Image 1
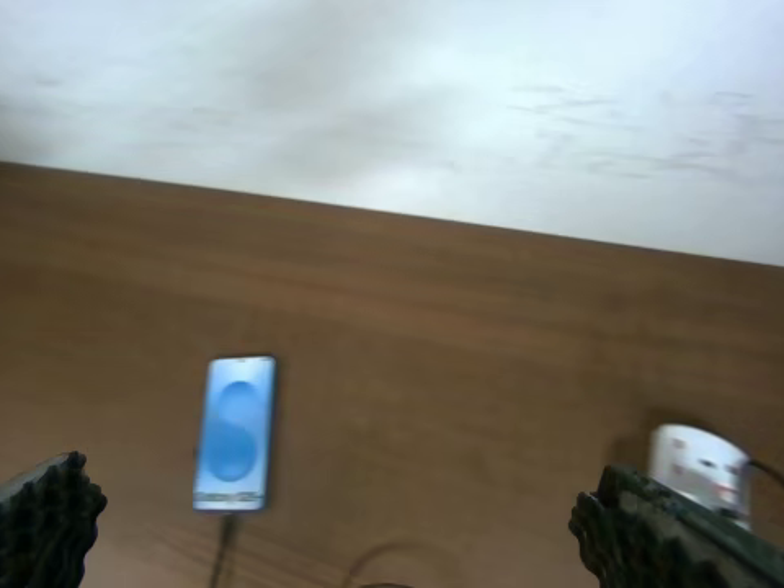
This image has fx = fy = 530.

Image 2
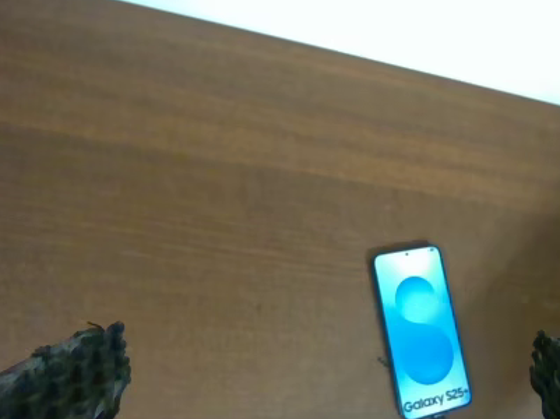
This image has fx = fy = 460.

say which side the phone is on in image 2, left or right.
right
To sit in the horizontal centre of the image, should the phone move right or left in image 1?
right
